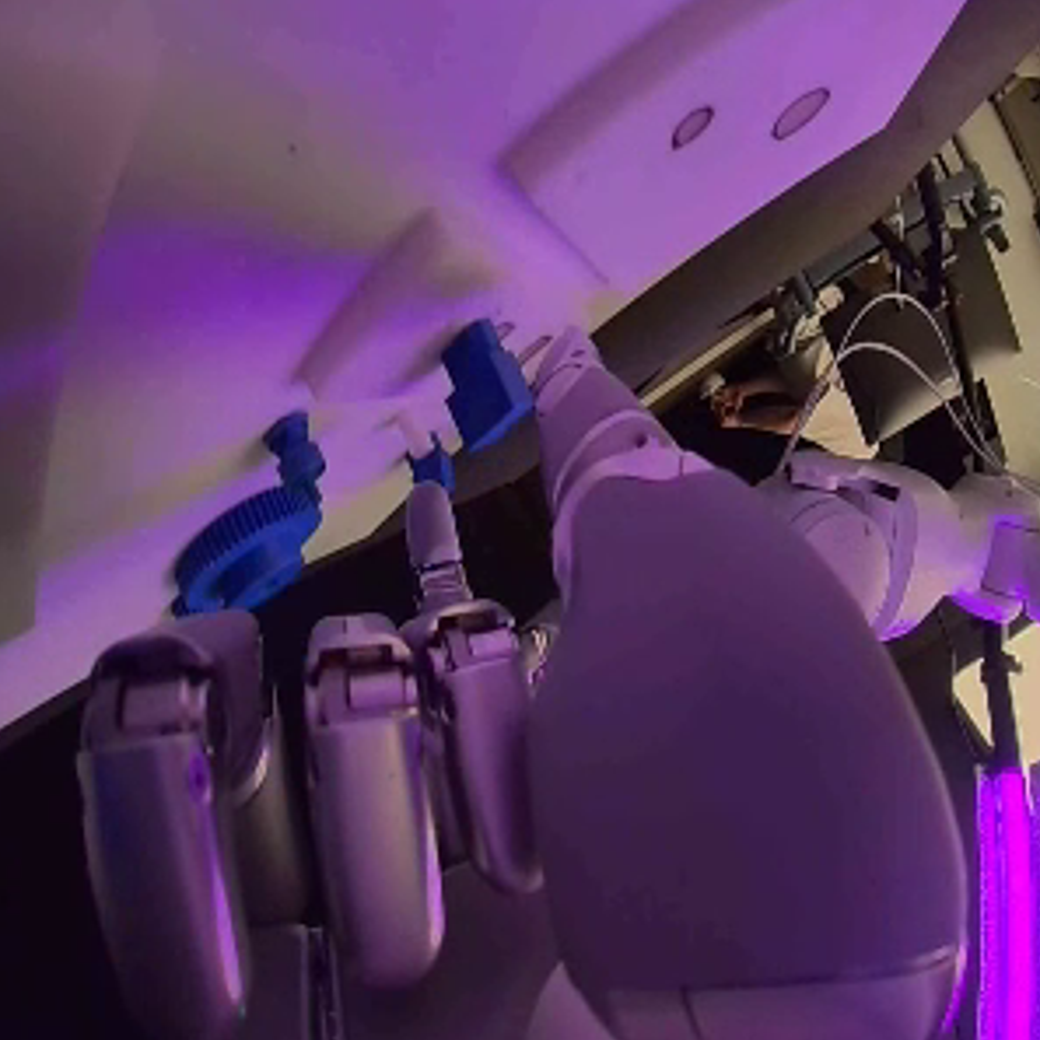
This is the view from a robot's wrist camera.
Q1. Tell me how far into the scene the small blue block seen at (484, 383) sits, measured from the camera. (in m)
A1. around 0.133 m

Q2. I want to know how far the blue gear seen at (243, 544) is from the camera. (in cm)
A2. around 14.3 cm

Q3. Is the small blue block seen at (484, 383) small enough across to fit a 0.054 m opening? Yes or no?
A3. yes

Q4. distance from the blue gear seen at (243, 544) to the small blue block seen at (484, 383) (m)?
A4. around 0.097 m

